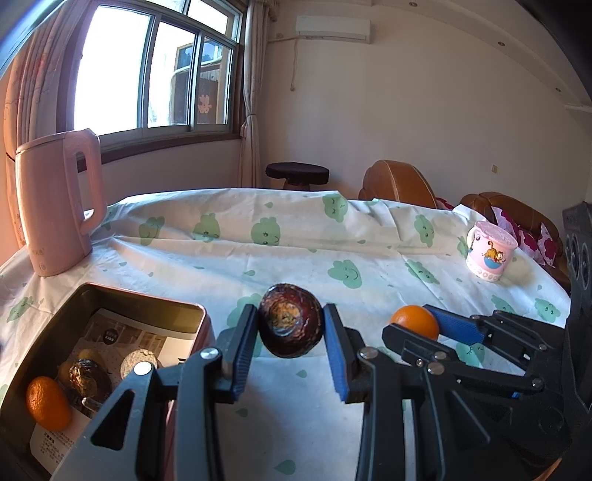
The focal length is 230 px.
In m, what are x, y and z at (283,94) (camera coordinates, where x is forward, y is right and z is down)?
(2.014, -0.062, -1.712)

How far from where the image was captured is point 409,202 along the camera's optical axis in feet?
3.59

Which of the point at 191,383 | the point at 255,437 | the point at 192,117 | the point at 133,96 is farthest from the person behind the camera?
the point at 192,117

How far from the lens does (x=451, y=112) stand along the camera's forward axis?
1603mm

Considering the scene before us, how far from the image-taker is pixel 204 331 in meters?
0.14

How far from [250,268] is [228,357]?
0.21 m

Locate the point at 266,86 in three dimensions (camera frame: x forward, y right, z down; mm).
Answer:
(1994, -247, -1841)

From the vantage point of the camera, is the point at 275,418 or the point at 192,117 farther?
the point at 192,117

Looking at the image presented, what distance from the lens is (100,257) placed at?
26.3cm

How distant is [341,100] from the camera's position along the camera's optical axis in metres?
1.92

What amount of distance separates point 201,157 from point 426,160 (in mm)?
2213

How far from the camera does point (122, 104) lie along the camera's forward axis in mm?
813

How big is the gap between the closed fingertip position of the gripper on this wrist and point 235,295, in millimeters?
112

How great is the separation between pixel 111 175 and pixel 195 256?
1.06 meters

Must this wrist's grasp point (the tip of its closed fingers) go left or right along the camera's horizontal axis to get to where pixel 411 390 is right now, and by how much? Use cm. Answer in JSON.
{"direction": "right", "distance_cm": 4.4}

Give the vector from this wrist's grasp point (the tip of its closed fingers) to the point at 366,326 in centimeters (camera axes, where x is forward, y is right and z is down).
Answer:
(7.9, 7.7, 3.8)

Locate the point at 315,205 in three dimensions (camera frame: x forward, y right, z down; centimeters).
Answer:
(36.2, 4.3, -7.8)

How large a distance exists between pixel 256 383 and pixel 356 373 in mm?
108

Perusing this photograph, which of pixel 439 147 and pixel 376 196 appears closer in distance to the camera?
pixel 376 196

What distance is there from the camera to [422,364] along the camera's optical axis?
0.318 ft

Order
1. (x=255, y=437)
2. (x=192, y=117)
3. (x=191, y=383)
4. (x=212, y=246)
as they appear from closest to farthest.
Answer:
(x=191, y=383) < (x=255, y=437) < (x=212, y=246) < (x=192, y=117)

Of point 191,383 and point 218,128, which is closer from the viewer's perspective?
point 191,383

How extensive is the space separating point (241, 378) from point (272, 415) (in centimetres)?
8.5

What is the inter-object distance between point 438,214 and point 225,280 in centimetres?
42.1

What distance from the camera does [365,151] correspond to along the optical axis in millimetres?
2119

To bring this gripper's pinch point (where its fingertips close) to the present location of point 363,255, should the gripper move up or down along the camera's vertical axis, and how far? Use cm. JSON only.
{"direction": "up", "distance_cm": 3.2}

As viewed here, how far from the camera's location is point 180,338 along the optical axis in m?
0.18
